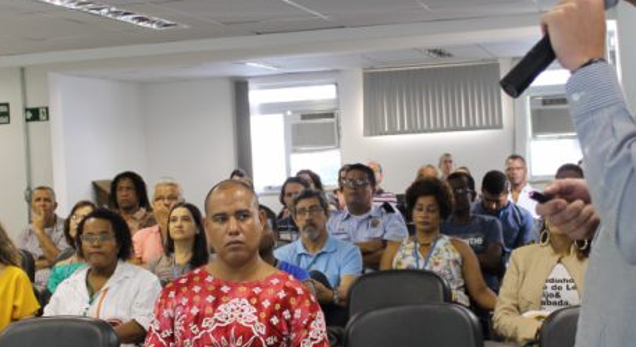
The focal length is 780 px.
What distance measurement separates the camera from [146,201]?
677 cm

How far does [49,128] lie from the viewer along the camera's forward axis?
9.52 meters

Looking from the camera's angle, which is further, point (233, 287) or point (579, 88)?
point (233, 287)

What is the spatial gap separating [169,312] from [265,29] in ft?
17.6

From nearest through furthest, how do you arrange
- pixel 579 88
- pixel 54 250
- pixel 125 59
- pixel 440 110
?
1. pixel 579 88
2. pixel 54 250
3. pixel 125 59
4. pixel 440 110

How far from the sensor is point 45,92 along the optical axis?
30.9ft

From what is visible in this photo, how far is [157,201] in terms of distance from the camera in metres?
5.87

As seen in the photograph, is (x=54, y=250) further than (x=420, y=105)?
No

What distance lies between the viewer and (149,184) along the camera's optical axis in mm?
12160

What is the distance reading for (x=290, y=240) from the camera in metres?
7.03

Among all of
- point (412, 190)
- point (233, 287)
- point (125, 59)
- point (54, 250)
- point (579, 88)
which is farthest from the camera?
point (125, 59)

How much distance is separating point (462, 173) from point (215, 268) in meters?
4.04

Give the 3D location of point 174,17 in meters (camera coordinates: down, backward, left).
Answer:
(-1.33, -6.62, 1.23)

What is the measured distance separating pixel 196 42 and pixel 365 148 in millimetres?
4039

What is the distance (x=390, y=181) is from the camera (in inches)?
451

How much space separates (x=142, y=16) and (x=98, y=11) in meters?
0.42

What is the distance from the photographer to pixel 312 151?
1197cm

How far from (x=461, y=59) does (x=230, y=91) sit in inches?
139

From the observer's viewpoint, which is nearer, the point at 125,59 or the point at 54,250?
the point at 54,250

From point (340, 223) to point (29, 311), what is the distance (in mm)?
2485

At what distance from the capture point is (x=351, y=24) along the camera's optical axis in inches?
296

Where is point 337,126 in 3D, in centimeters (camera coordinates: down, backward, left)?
(-72, -1181, -29)

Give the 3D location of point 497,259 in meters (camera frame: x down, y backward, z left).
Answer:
(0.56, -5.17, -1.17)
